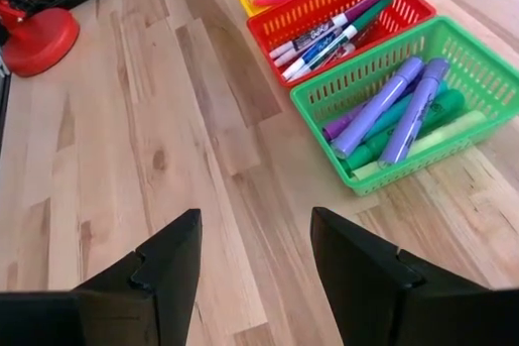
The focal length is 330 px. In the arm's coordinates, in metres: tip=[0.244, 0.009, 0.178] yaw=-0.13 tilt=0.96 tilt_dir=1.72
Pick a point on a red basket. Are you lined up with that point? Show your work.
Red basket: at (286, 21)
Going straight down, the gripper lands at: (327, 302)
Offset right in the picture ≈ 0.004 m
Offset up in the picture ≈ 0.293 m
Picture right, in the arm's axes = (cos(yaw), sin(yaw)) = (cos(-0.13), sin(-0.13)) = (0.992, -0.130)
Picture up, in the arm's axes = (-sin(yaw), cos(yaw)) = (0.130, 0.992)
Move = offset right × picture right + offset up × picture up = 0.004 × (0.992, -0.130) + 0.293 × (0.130, 0.992) = (0.042, 0.290) m
Target = tip + move = (0.244, 0.009) + (0.042, 0.290) = (0.286, 0.299) m
Length of the move = √(0.042² + 0.290²) = 0.293 m
Lined up (within 0.02 m)? 0.293 ≥ 0.02, so no
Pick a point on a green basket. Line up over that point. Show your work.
Green basket: at (501, 93)
Going straight down, the gripper lands at: (327, 302)
Offset right in the picture ≈ 0.159 m
Offset up in the picture ≈ 0.140 m
Picture right, in the arm's axes = (cos(yaw), sin(yaw)) = (cos(-0.13), sin(-0.13)) = (0.992, -0.130)
Picture up, in the arm's axes = (-sin(yaw), cos(yaw)) = (0.130, 0.992)
Move = offset right × picture right + offset up × picture up = 0.159 × (0.992, -0.130) + 0.140 × (0.130, 0.992) = (0.176, 0.118) m
Target = tip + move = (0.244, 0.009) + (0.176, 0.118) = (0.420, 0.127) m
Length of the move = √(0.176² + 0.118²) = 0.212 m
Lined up to begin with (within 0.02 m)? 0.212 ≥ 0.02, so no
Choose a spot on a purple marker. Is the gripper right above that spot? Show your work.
Purple marker: at (345, 144)
Going straight down, the gripper lands at: (327, 302)
Offset right in the picture ≈ 0.037 m
Offset up in the picture ≈ 0.119 m
Picture right, in the arm's axes = (cos(yaw), sin(yaw)) = (cos(-0.13), sin(-0.13)) = (0.992, -0.130)
Picture up, in the arm's axes = (-sin(yaw), cos(yaw)) = (0.130, 0.992)
Move = offset right × picture right + offset up × picture up = 0.037 × (0.992, -0.130) + 0.119 × (0.130, 0.992) = (0.052, 0.113) m
Target = tip + move = (0.244, 0.009) + (0.052, 0.113) = (0.296, 0.122) m
Length of the move = √(0.052² + 0.113²) = 0.124 m
Lined up (within 0.02 m)? 0.124 ≥ 0.02, so no
